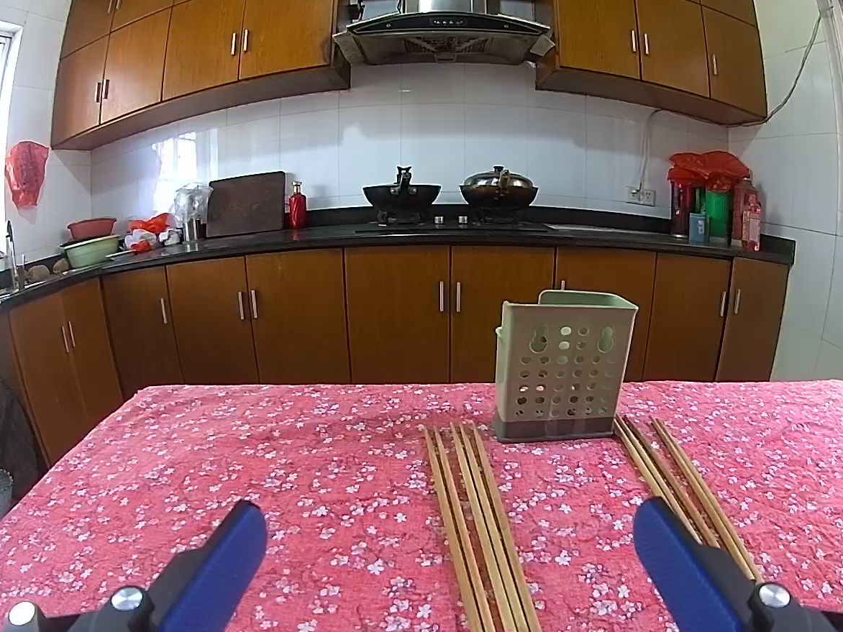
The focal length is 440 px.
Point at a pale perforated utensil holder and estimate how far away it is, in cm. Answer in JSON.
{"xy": [561, 349], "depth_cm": 40.0}
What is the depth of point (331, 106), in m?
1.722
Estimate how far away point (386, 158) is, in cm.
183.1
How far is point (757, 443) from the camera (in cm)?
41.8
